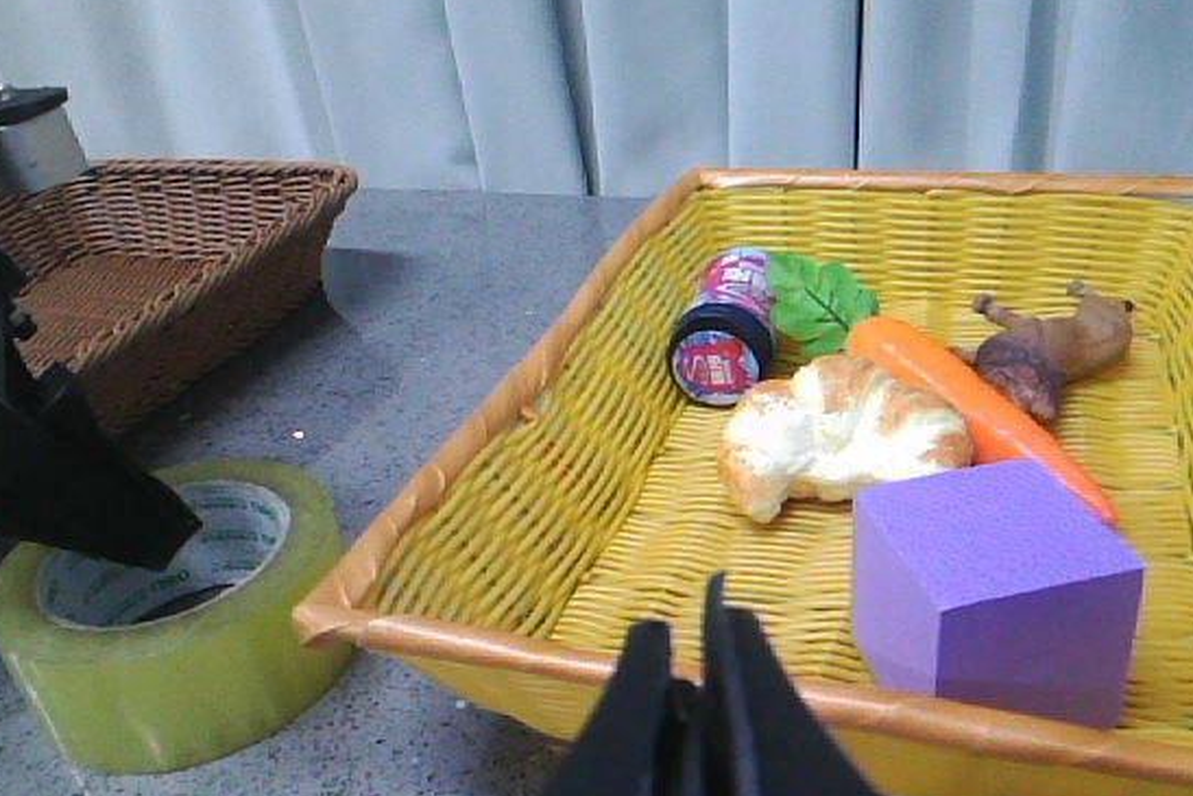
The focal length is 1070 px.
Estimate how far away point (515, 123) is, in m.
0.778
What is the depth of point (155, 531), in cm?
35.6
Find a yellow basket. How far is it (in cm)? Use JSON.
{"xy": [568, 517], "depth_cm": 40.5}
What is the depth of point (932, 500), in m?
0.320
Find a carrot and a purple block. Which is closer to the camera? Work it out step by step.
Carrot: pixel (912, 354), depth ≈ 45.9 cm
Purple block: pixel (995, 592), depth ≈ 28.4 cm
Depths: 28.4 < 45.9
Closer: purple block
